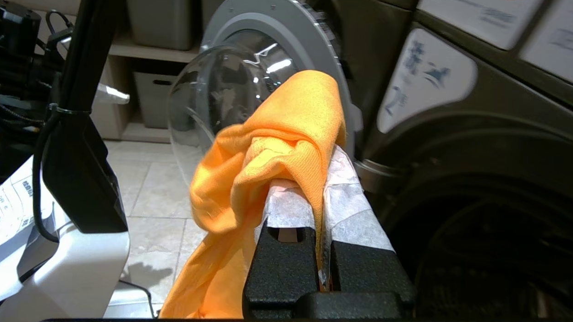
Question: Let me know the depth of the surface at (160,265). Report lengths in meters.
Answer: About 1.024 meters from the camera.

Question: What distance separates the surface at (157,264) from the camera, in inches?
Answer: About 40.3 inches.

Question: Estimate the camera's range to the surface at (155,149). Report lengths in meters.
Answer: Looks like 1.553 meters.

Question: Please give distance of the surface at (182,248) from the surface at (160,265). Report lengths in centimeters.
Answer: Close to 9.4 centimeters.

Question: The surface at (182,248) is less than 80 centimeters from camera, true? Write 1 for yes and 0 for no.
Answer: 0

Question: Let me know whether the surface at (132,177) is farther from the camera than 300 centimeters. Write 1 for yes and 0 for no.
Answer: 0

